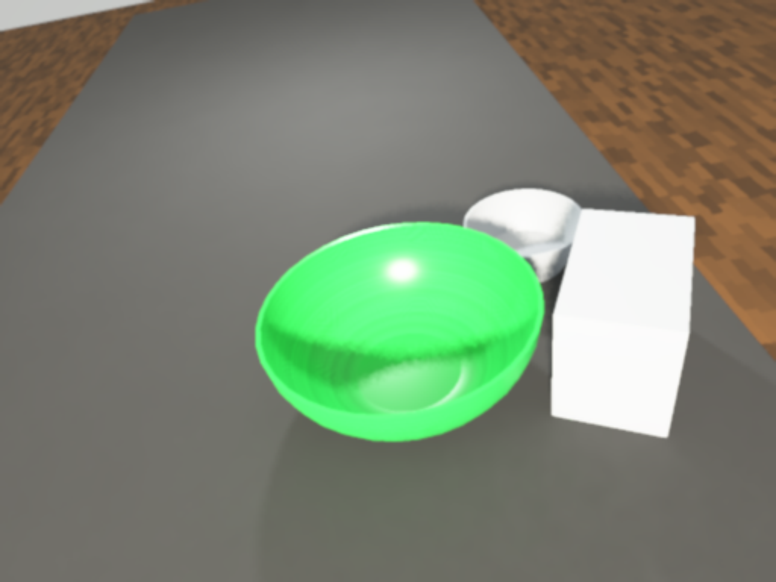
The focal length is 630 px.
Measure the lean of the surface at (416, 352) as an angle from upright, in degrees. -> around 90°
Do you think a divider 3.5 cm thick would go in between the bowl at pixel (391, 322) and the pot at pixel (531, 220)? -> no
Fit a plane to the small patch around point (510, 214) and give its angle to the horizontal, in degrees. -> around 69°
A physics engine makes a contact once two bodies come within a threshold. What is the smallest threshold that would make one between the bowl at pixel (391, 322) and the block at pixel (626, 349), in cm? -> around 1.0 cm
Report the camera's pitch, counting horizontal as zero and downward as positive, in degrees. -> around 39°
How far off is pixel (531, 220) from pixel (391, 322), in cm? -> around 17.1 cm
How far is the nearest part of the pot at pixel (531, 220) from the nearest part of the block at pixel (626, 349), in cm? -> around 2.6 cm
